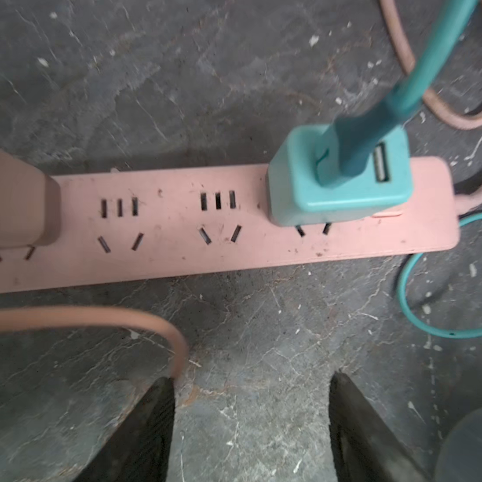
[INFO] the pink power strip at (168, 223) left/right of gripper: left
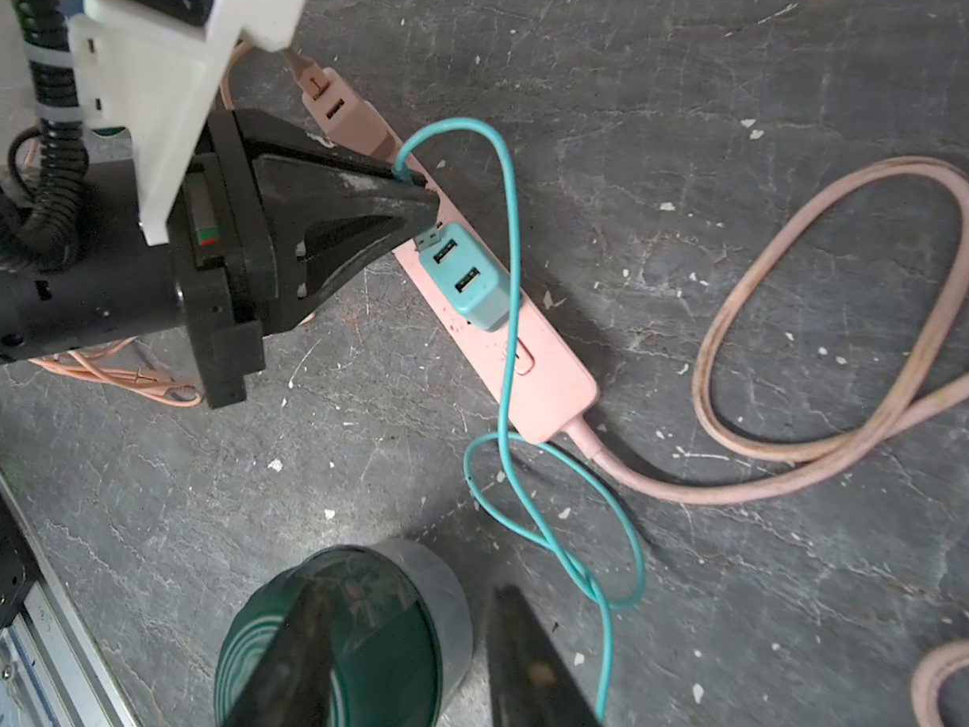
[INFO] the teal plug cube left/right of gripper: right
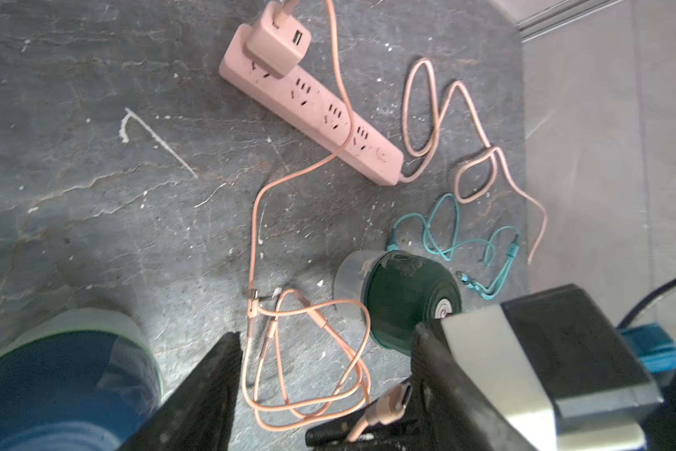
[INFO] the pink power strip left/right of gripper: left
